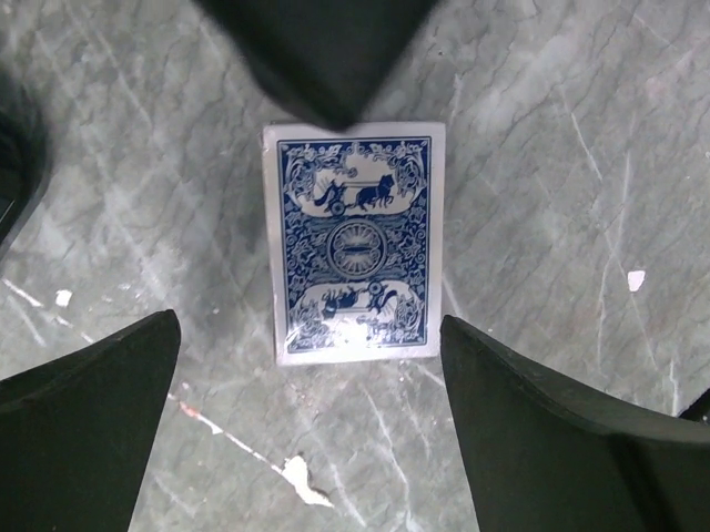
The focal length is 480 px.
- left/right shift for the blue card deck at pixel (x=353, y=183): Right: 1.5 cm
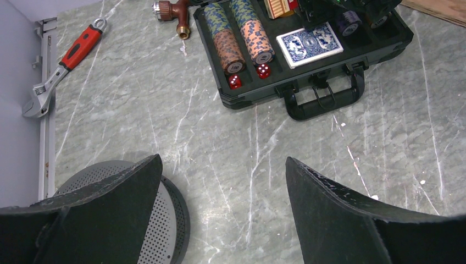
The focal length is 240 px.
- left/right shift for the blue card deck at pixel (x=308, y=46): Right: 12.8 cm
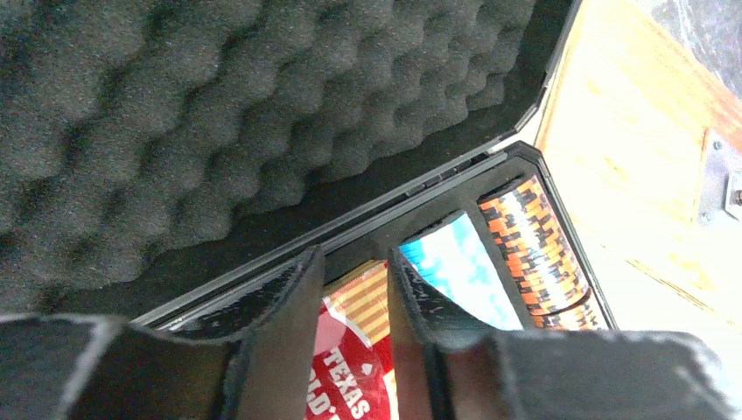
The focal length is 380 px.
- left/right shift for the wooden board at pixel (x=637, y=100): Right: 23.4 cm
